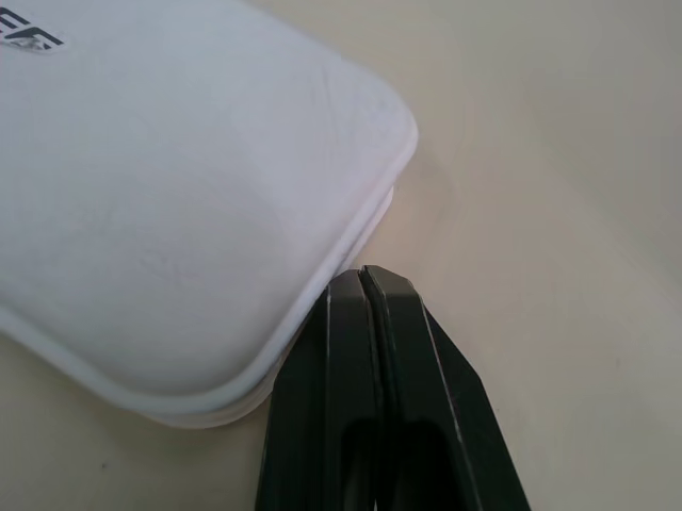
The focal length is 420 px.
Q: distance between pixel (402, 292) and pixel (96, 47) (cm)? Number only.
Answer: 9.3
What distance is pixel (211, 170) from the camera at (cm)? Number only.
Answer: 8.8
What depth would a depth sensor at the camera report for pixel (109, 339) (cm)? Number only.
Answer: 6.9
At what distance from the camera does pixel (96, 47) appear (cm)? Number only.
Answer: 10.0
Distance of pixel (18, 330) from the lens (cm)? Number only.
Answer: 7.2
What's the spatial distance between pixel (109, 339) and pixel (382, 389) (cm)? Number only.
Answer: 4.6
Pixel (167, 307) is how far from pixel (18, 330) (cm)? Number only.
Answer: 2.6
